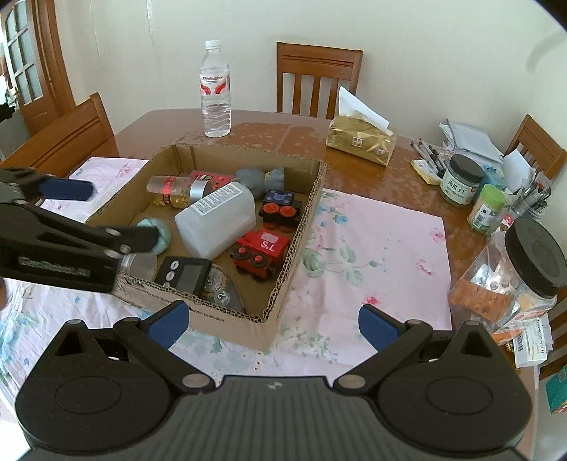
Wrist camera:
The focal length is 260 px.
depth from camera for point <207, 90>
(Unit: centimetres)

Approximately 45.5 centimetres

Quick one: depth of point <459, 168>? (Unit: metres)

Approximately 0.356 metres

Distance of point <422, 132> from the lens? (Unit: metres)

Approximately 1.092 metres

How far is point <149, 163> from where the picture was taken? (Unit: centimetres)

Approximately 34.8 centimetres

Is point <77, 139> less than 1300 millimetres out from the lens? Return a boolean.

True

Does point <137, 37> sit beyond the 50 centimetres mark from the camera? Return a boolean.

True

